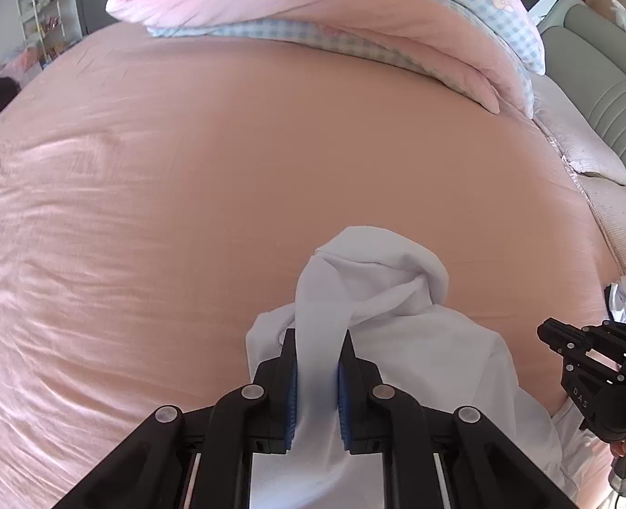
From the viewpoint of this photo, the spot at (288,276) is 8.8 in away.
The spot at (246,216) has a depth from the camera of 9.7 in.
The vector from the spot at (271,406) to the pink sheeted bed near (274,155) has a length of 10.4 in.
